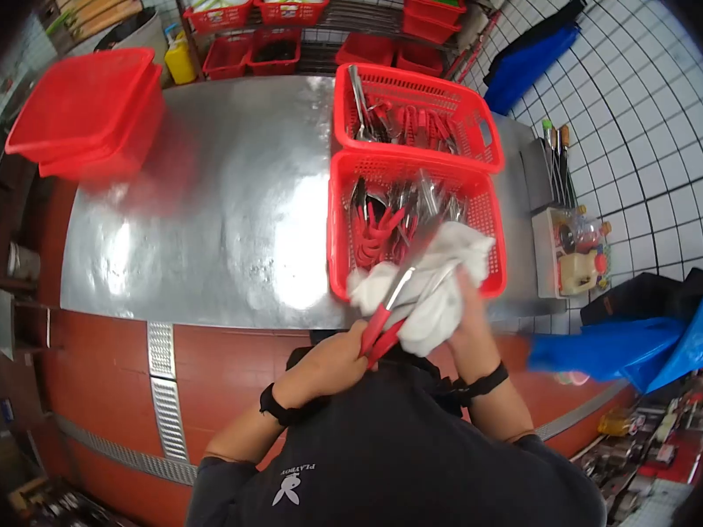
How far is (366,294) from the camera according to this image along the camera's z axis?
1.171ft

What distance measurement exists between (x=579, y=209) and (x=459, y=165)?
44.8 cm

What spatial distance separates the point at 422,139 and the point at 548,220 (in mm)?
499

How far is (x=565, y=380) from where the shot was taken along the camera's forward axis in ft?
4.150

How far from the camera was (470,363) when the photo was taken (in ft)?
1.069

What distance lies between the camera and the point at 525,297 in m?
0.720

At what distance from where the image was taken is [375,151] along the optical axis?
0.581 m

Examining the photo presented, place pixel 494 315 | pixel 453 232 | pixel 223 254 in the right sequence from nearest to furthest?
pixel 453 232 → pixel 223 254 → pixel 494 315

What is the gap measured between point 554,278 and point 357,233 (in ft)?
2.128

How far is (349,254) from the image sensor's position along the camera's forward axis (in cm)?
56.4

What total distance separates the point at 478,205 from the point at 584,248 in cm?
41.9

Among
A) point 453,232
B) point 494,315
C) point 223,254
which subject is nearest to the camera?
point 453,232

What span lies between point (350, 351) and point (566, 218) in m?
0.851

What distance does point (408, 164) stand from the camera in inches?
24.52

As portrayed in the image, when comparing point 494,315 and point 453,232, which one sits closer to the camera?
point 453,232

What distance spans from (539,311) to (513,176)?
1.645 feet

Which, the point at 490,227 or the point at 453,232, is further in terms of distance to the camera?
the point at 490,227

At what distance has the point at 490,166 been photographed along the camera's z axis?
643 mm

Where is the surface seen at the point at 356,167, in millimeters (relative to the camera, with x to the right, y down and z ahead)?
(13, -231, 619)

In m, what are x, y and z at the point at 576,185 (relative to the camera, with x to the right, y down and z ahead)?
(0.877, -0.314, 0.748)

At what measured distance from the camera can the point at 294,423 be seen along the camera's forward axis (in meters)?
0.337

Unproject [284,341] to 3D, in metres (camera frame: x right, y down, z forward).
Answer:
(-0.350, 0.403, 1.334)
